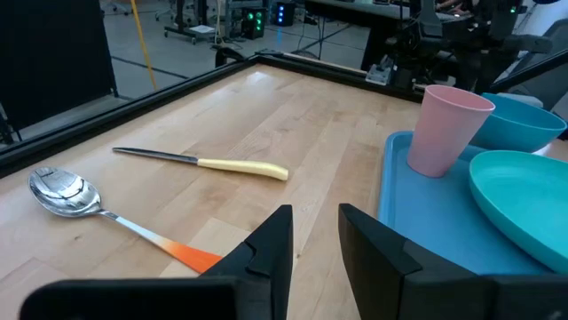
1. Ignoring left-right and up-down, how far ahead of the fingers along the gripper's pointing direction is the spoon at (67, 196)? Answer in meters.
0.130 meters
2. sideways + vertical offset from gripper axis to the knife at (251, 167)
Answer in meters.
0.052 meters to the left; 0.067 meters down
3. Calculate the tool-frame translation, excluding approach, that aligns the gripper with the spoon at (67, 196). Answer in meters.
0.205 meters to the left; 0.059 meters down
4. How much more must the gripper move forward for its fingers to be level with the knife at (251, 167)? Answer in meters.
0.224 meters
